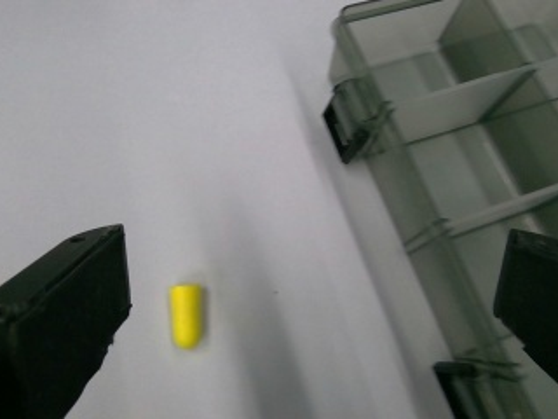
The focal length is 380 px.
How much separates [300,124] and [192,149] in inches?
2.13

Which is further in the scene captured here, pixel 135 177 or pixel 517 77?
pixel 135 177

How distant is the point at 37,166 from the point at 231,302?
11.3 cm

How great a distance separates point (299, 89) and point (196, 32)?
0.216ft

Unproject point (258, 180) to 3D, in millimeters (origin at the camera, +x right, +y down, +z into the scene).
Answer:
(-10, -13, 178)

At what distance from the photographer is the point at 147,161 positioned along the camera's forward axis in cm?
17.9

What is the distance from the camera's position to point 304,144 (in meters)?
0.184

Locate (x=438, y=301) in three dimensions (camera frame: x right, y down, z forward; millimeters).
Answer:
(63, 36, 152)

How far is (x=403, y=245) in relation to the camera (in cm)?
16.7

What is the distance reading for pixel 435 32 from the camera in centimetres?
18.7

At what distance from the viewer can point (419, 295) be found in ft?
0.536

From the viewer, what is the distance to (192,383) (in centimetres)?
15.0

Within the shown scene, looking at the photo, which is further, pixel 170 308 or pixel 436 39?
pixel 436 39

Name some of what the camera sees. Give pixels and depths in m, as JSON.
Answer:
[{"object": "small plug", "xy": [185, 316], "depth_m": 0.149}]

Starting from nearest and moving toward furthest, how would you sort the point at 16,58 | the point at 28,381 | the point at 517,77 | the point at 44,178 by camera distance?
the point at 28,381 < the point at 517,77 < the point at 44,178 < the point at 16,58

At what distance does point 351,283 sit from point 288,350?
38mm

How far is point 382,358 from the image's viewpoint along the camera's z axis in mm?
155

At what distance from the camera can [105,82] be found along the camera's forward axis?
0.631 feet
